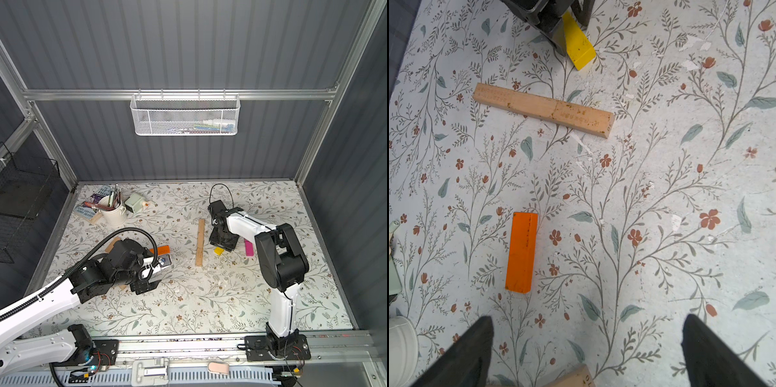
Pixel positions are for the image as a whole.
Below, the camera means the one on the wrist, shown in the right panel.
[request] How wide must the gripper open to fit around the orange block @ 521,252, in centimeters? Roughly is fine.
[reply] 3 cm
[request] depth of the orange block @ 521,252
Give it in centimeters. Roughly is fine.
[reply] 27 cm
